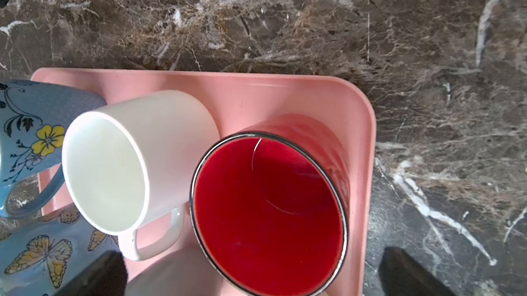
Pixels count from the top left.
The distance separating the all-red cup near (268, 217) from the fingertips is 0.118 metres.
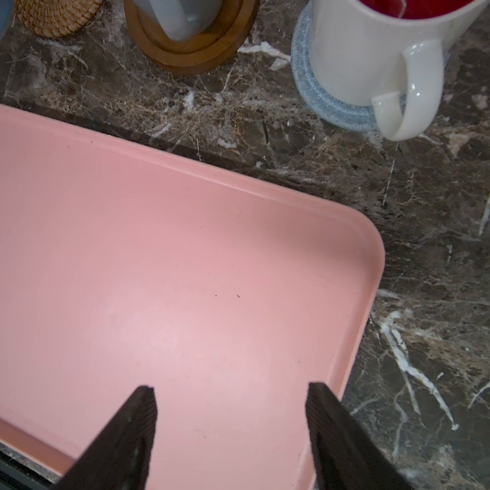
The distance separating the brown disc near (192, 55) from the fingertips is 0.223 metres.
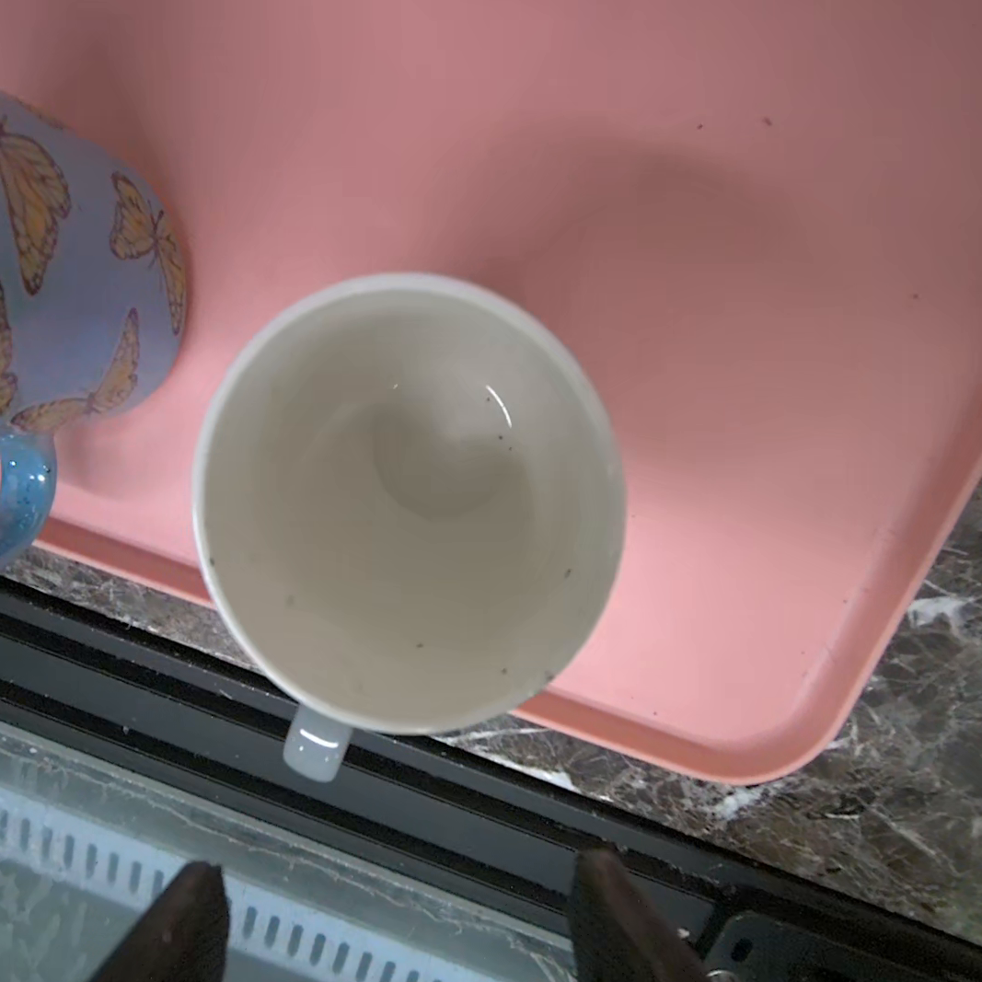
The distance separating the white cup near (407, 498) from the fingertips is 0.138 metres.
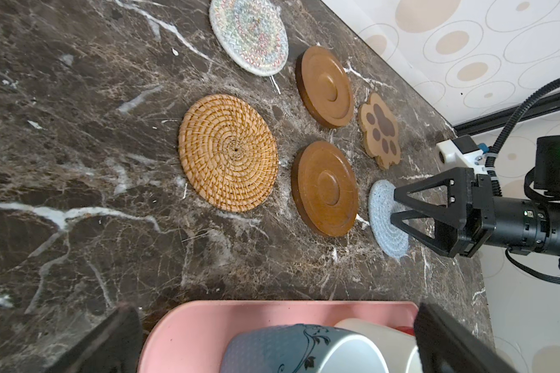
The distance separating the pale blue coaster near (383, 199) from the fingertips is 0.345 metres.
